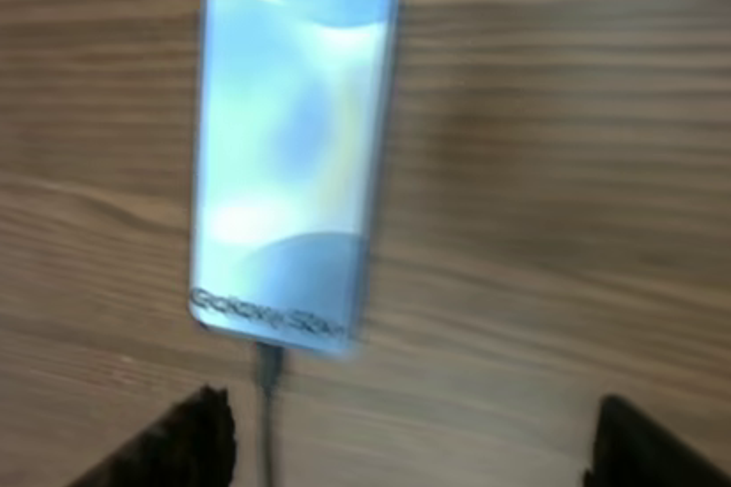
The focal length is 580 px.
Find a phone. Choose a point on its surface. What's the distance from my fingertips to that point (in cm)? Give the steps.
Where the fingertips would meet: at (420, 423), depth ≈ 9.5 cm
Phone: at (298, 13), depth ≈ 21.4 cm
Forward = object depth - fingertip depth = 21.4 - 9.5 = 11.9 cm
Right of the fingertips ≈ -4.6 cm
Down from the fingertips ≈ -10.9 cm
Distance = √(forward² + right² + down²) = √(11.9² + (-4.6)² + (-10.9)²) = 16.8 cm
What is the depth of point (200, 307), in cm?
25.5
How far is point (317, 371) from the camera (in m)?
0.263
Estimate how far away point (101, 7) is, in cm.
23.3
